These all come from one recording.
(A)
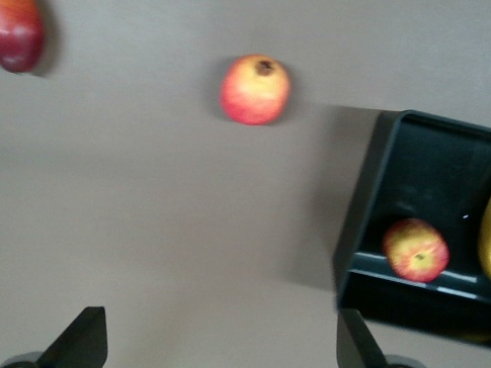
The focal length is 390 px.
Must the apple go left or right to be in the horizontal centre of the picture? left
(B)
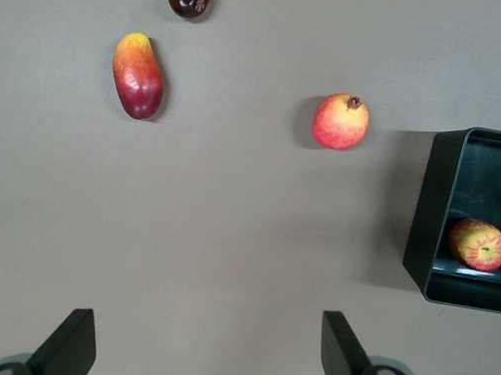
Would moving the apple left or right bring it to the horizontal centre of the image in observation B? left
